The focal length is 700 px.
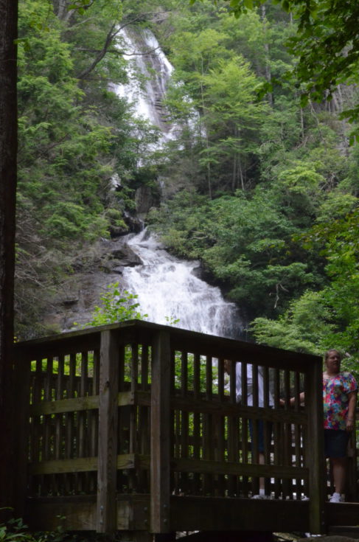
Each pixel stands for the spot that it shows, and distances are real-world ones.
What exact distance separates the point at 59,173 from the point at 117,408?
1827 cm

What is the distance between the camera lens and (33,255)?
20623 mm

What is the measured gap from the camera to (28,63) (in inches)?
903

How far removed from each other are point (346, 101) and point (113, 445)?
3776cm

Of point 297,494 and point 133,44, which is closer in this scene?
point 297,494

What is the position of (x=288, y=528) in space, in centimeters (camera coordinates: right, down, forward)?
(93, 219, 600)

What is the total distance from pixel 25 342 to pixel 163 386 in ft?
5.10

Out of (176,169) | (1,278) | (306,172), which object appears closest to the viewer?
(1,278)

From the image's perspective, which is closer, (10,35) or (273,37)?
(10,35)

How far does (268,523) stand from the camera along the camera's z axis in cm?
583

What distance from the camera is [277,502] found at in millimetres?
5938

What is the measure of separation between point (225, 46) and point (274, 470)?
44.2 meters

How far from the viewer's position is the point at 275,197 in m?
35.7

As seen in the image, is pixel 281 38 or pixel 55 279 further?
pixel 281 38

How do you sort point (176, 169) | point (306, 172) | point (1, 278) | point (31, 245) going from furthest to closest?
point (176, 169), point (306, 172), point (31, 245), point (1, 278)

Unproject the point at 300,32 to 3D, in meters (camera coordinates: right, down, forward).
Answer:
(1.45, -2.86, 8.43)

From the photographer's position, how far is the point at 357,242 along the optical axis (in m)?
10.3

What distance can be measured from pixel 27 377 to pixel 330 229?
616cm

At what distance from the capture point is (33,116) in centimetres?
2238

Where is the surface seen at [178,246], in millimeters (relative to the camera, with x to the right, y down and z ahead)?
(-73, -1213, 35157)

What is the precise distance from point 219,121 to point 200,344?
37.5 metres

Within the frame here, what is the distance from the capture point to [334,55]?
8.55 meters

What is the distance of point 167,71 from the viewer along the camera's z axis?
49.8 meters
